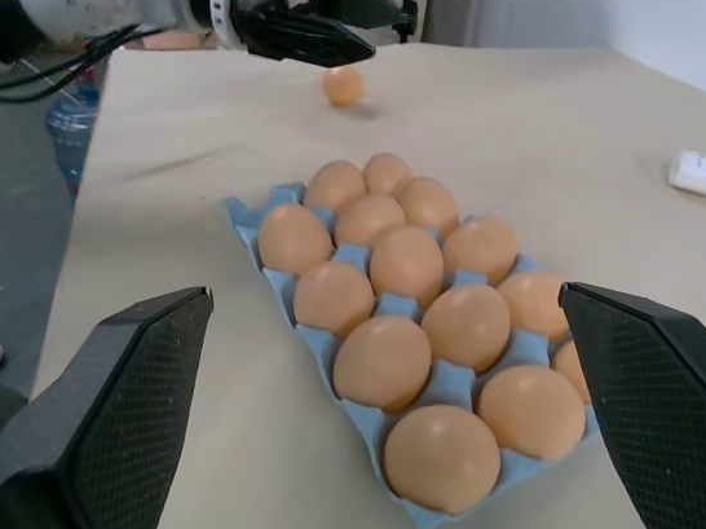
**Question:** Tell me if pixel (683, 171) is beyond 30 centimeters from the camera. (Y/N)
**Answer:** Y

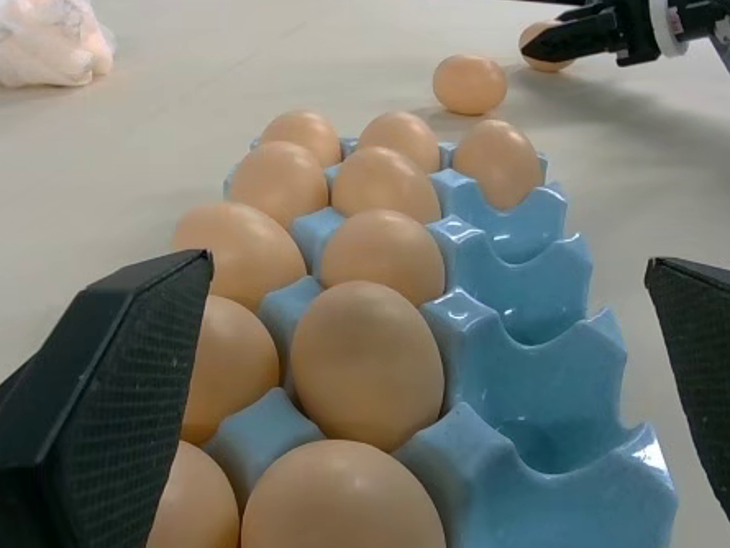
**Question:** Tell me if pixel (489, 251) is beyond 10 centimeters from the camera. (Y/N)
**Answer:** Y

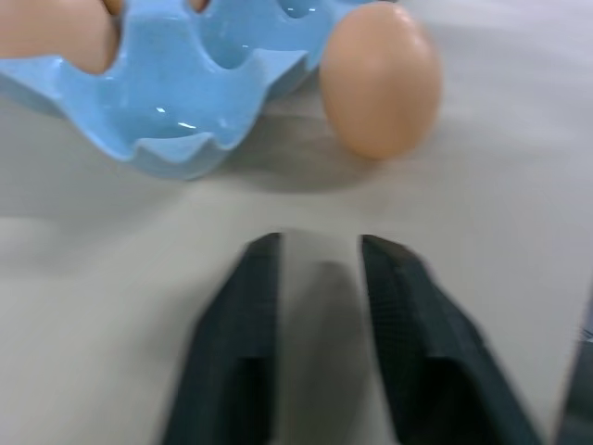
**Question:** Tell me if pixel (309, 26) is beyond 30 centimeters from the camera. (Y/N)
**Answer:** N

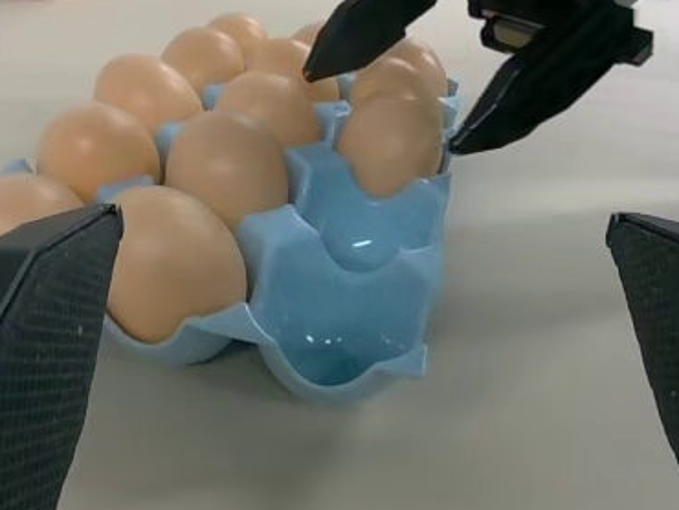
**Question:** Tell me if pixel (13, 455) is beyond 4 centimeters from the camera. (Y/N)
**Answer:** Y

